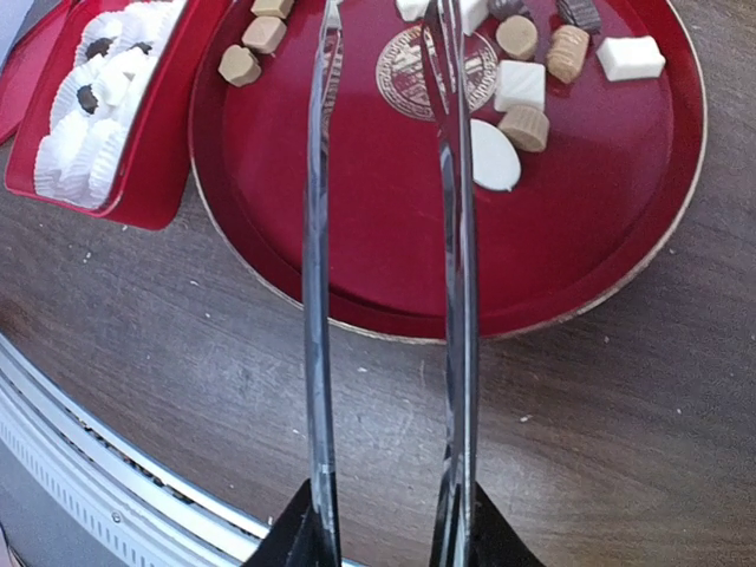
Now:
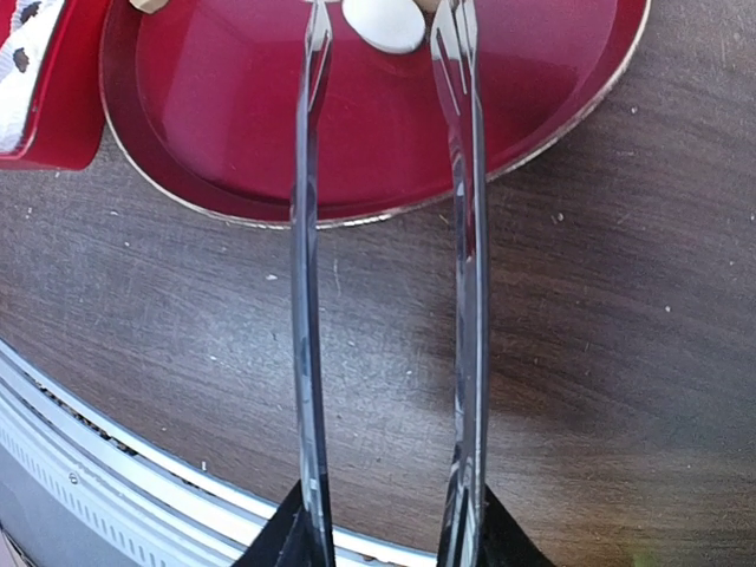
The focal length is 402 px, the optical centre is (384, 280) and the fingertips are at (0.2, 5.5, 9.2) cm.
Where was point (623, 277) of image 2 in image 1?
[647, 386]
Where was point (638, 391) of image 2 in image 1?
[650, 473]
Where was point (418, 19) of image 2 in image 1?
[513, 160]
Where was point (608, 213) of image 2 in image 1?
[643, 336]
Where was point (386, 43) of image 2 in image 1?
[485, 181]
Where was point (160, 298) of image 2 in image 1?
[242, 372]
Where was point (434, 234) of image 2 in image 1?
[507, 348]
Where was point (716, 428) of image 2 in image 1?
[709, 500]
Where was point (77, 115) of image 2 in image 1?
[159, 181]
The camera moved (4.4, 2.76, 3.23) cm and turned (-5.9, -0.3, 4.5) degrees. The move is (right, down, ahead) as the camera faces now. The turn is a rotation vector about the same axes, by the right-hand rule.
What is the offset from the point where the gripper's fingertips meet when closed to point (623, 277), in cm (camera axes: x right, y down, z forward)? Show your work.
In image 1: (647, 386)
Lens distortion: too large to triangulate
Depth ≈ 14.4 cm
Right of the camera ≈ 9.8 cm
Down from the camera ≈ -0.1 cm
From the fingertips = (right, down, depth) − fingertips = (9.8, -0.1, 14.4) − (0.2, 5.5, 9.2) = (9.6, -5.6, 5.2) cm
Between the fingers? no
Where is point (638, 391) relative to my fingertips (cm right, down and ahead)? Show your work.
In image 1: (650, 473)
Lens distortion: too large to triangulate
Depth ≈ 14.4 cm
Right of the camera ≈ 10.9 cm
Down from the camera ≈ 4.8 cm
From the fingertips = (right, down, depth) − fingertips = (10.9, 4.8, 14.4) − (0.2, 5.5, 9.2) = (10.7, -0.7, 5.2) cm
Between the fingers? no
